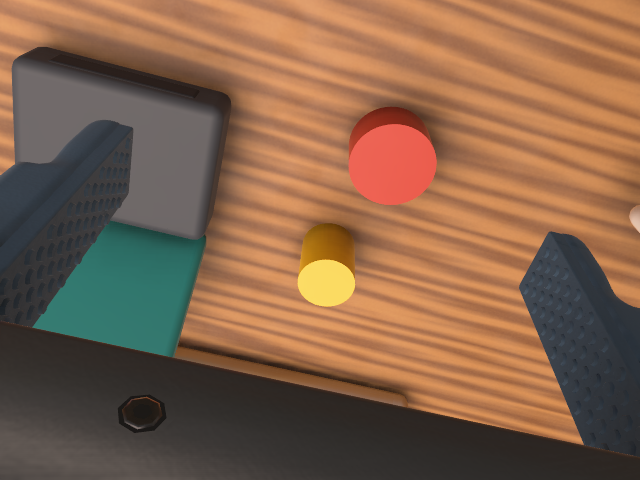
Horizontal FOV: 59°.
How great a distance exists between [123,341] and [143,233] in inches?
3.06

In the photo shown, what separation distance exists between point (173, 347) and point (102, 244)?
3.49 inches

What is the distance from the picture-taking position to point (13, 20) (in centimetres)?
36.0

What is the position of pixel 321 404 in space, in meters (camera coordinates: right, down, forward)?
(0.000, 0.019, 0.065)

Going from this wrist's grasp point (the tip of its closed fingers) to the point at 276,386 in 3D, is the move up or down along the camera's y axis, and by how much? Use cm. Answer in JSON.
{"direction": "down", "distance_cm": 2.4}

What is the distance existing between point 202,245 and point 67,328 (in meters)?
0.104

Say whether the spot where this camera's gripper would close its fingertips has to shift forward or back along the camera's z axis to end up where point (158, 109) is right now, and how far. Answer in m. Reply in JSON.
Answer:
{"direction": "forward", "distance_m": 0.193}

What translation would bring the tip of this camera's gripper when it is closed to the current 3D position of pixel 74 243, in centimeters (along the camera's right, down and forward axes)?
(-5.5, 0.8, -3.6)

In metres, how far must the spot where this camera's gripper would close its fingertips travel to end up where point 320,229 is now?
0.268

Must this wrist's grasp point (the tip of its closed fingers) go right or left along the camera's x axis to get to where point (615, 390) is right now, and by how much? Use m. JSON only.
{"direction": "right", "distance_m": 0.053}

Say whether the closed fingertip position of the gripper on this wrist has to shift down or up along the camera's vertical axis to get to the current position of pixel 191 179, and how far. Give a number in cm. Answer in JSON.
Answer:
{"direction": "up", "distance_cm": 3.2}

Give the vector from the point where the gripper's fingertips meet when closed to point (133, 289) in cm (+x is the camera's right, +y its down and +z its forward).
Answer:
(-13.3, 4.1, 23.6)

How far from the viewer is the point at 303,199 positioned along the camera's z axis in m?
0.418

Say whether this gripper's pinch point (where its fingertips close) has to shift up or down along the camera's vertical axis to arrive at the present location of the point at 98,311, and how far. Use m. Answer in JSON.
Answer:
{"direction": "down", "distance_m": 0.055}

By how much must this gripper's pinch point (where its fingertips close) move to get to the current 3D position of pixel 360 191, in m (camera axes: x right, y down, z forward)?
(0.022, -0.024, 0.222)

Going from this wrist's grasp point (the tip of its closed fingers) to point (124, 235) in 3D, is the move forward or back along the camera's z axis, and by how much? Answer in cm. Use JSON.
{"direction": "forward", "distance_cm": 24.9}

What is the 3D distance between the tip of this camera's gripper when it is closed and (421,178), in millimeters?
226

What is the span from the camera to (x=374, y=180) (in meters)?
0.370

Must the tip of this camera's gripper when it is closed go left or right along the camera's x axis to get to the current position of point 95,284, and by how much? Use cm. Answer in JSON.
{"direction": "left", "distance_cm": 15.7}

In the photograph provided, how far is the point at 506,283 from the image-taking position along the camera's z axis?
0.448 m
